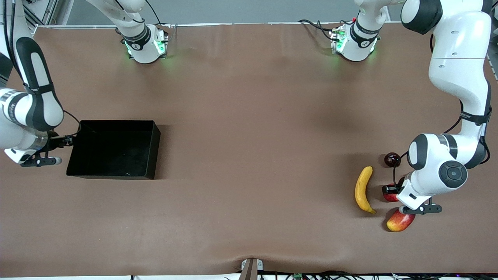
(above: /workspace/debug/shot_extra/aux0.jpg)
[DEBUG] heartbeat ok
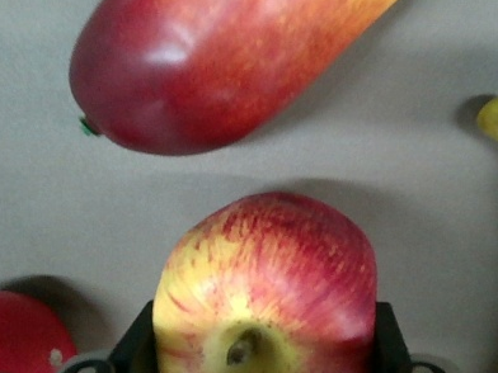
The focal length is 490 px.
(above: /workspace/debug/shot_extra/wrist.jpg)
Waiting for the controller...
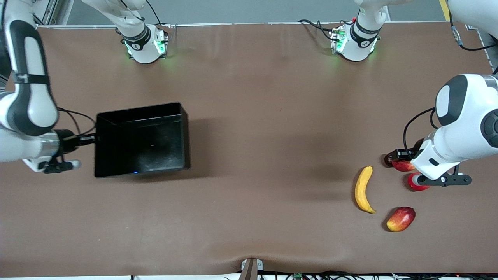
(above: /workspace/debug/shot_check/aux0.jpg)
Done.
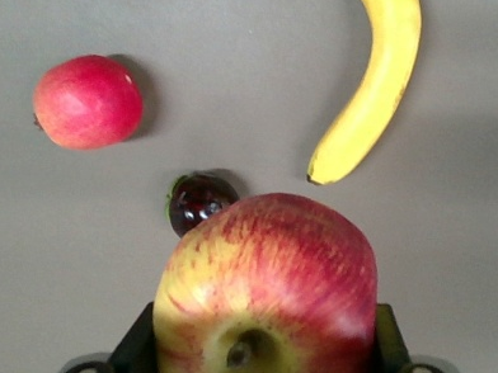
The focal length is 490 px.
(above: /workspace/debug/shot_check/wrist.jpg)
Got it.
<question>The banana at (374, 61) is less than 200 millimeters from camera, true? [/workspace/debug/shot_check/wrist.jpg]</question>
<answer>no</answer>
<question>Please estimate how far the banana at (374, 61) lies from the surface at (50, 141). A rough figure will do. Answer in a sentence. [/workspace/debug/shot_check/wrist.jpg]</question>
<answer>As the crow flies, the banana at (374, 61) to the surface at (50, 141) is 299 millimeters.</answer>
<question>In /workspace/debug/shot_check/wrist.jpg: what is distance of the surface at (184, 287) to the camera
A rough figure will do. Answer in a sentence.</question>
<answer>The surface at (184, 287) sits 132 millimeters from the camera.</answer>
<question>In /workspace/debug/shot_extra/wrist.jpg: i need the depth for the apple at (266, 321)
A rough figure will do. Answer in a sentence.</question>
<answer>The apple at (266, 321) has a depth from the camera of 126 millimeters.</answer>
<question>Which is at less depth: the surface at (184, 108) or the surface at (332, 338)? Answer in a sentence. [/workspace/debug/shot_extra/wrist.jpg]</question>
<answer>Between the surface at (332, 338) and the surface at (184, 108), the nearer to the camera turns out to be the surface at (332, 338).</answer>
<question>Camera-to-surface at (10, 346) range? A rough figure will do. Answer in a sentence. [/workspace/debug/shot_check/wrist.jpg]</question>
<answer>The picture puts the surface at (10, 346) at a depth of 552 millimeters.</answer>
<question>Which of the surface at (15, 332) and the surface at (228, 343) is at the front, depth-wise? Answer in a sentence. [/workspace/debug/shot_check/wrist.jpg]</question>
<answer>Between the surface at (15, 332) and the surface at (228, 343), the lens is nearest to the surface at (228, 343).</answer>
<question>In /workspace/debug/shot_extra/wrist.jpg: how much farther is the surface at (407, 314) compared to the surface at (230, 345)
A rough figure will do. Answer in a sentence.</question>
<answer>The front-to-back separation from the surface at (230, 345) back to the surface at (407, 314) is 67 millimeters.</answer>
